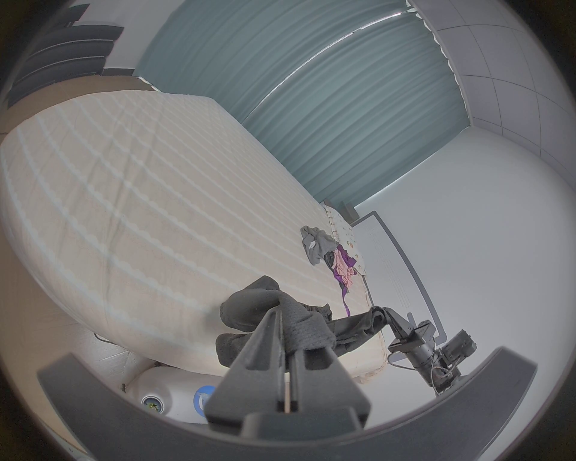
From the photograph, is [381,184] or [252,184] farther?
[381,184]

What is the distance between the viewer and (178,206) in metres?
0.340

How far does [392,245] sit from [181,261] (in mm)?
1586

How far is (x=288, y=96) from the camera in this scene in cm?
121.6

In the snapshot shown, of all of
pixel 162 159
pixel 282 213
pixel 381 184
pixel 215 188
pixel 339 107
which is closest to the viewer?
pixel 162 159

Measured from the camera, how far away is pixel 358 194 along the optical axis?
1.920 meters

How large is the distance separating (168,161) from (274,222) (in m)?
0.461

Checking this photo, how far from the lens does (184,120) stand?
20.81 inches

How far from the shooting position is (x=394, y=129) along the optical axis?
1.343m

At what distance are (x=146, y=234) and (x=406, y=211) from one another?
1.925 metres

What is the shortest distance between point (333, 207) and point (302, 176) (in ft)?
1.925

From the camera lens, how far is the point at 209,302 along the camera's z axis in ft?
0.932

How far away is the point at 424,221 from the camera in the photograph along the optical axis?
117.7 centimetres

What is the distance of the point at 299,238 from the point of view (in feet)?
2.579

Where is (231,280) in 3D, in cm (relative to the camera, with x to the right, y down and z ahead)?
(-13.7, 12.3, 35.7)

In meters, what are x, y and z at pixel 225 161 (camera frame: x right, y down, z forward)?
(-0.273, -0.303, 0.625)

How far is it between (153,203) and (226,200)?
0.238m

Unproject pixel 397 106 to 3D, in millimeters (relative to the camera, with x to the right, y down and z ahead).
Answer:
(1180, -1340, 1168)

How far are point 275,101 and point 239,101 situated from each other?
36.7 cm

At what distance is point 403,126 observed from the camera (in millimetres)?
1301

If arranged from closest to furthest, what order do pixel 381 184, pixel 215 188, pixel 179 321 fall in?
pixel 179 321 → pixel 215 188 → pixel 381 184

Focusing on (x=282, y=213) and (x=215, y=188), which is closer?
(x=215, y=188)

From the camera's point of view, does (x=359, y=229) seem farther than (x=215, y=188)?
Yes
